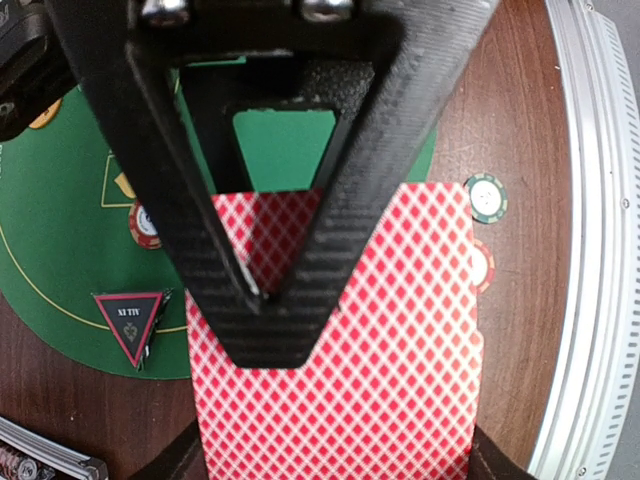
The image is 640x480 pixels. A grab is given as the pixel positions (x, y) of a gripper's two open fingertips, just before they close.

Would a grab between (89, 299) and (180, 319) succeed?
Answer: Yes

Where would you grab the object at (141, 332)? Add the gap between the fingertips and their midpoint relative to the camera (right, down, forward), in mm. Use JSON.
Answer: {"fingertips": [[125, 370], [173, 274]], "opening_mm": 88, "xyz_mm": [-133, 55, 218]}

